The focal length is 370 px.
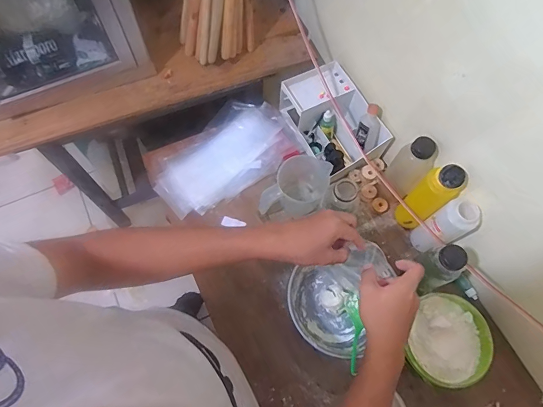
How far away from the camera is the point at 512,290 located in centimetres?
66.2

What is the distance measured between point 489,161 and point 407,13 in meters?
0.283

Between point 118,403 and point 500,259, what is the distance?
652 mm

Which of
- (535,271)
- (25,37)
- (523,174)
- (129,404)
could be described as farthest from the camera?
(25,37)

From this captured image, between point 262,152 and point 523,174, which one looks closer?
point 523,174

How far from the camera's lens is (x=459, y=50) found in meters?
0.571

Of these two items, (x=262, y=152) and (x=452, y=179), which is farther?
(x=262, y=152)

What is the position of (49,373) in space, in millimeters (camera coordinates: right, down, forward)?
(-167, 127, 280)

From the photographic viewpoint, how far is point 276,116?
872 mm

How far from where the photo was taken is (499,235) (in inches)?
25.57

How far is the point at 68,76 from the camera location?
74.5 cm

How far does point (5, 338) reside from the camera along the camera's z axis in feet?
0.903

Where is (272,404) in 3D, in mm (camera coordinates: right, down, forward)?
(2, 358, 665)

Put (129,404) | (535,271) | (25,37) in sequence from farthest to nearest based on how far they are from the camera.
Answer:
(25,37) > (535,271) > (129,404)

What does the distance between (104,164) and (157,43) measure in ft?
2.492

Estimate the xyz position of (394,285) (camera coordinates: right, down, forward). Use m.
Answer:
(0.156, 0.104, 0.473)

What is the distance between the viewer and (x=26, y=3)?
688 mm

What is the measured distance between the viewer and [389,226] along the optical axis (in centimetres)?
79.7

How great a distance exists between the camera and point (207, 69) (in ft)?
2.754

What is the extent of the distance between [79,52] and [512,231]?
0.875m

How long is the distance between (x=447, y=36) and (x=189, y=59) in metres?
0.533

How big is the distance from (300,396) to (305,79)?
640mm

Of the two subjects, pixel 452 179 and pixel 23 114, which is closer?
pixel 452 179
